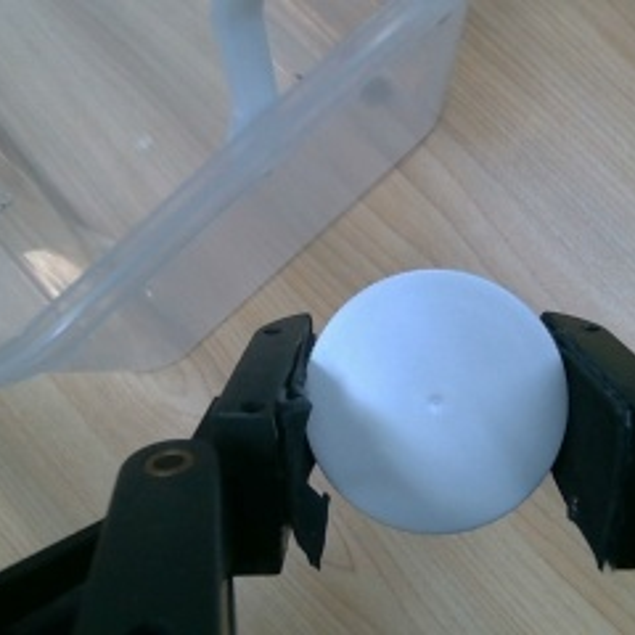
> I'd like to know the width of the white ball.
0.037m
> As seen in the photo, which lies farther from the camera: the white ball or the box?
the box
> Measure how far the box at (x=59, y=220) and the white ball at (x=437, y=387) are from each other.
0.197m
